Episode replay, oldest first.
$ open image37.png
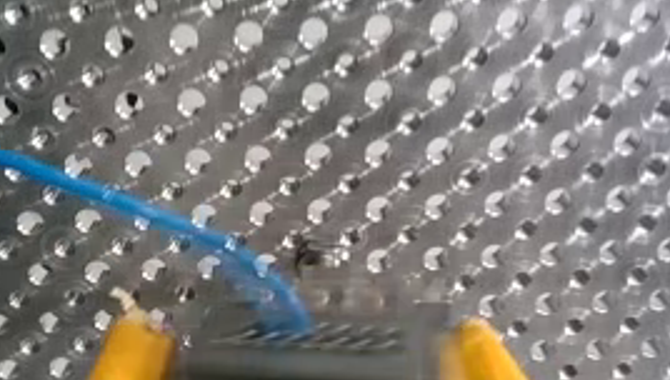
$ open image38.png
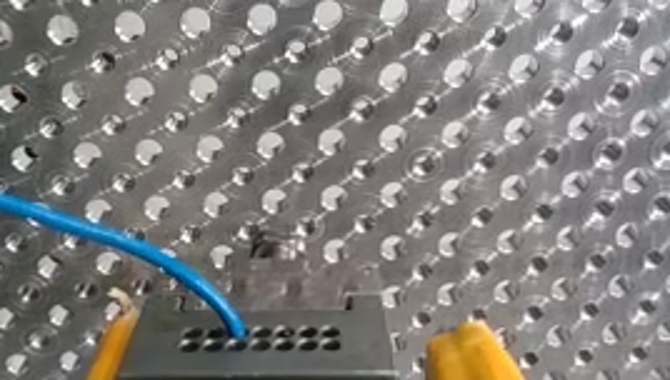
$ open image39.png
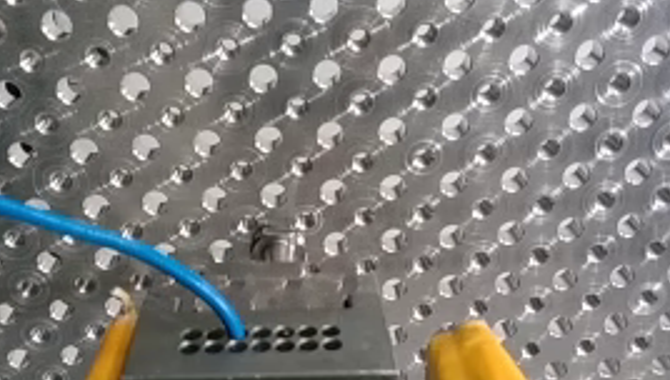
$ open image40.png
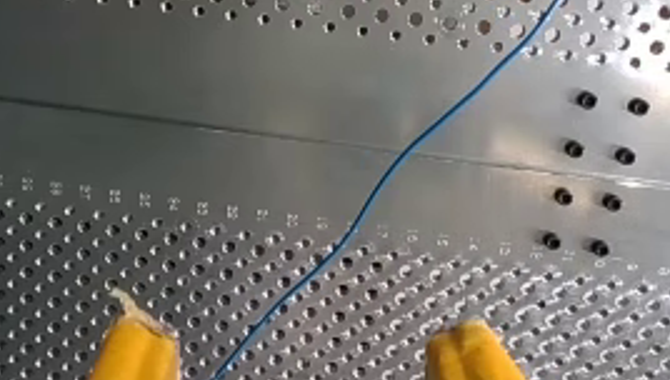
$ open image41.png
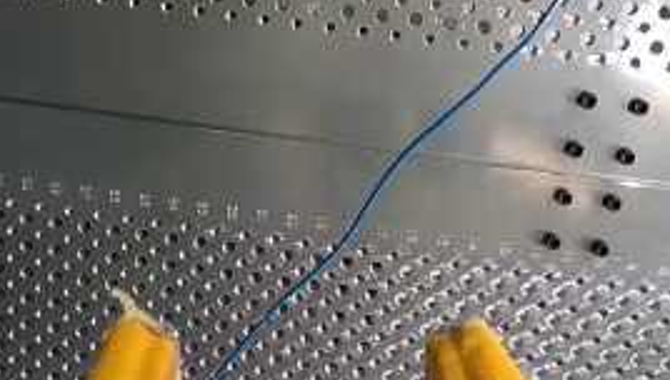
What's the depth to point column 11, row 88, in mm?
479 mm

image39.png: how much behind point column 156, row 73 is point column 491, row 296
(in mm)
39 mm

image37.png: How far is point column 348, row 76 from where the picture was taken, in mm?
241 mm

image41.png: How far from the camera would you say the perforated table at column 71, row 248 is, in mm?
507 mm

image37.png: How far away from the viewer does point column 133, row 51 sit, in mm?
235 mm

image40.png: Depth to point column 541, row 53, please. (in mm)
458 mm

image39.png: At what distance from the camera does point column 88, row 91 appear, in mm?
234 mm

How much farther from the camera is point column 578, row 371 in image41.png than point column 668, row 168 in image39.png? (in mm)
258 mm

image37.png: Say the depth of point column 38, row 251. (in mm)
259 mm

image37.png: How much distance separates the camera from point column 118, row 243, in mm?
259 mm

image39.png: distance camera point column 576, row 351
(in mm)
284 mm

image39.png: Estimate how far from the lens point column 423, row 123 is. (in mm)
245 mm

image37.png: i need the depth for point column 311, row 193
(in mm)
255 mm

